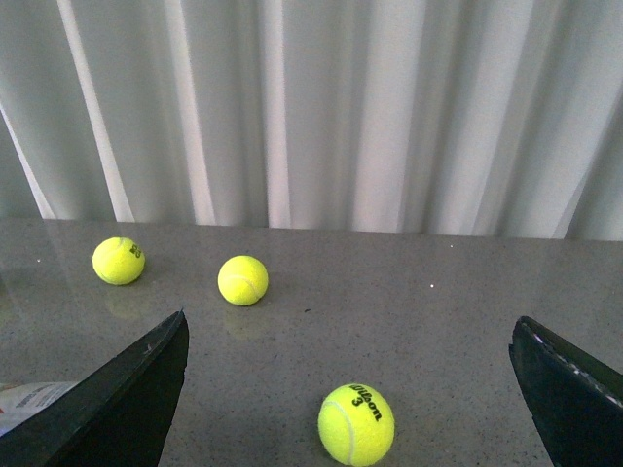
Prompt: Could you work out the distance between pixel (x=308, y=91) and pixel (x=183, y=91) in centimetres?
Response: About 19.6 cm.

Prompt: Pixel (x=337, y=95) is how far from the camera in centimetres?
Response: About 62.4 cm.

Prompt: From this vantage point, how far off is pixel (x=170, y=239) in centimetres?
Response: About 69.1 cm.

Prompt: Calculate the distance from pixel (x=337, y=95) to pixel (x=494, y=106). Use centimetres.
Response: About 24.7 cm.

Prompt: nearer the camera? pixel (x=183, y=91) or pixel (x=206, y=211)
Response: Pixel (x=183, y=91).

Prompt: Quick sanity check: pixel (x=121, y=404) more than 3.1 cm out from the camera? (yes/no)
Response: Yes.

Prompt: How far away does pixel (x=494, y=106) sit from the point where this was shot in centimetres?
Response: About 60.4 cm.

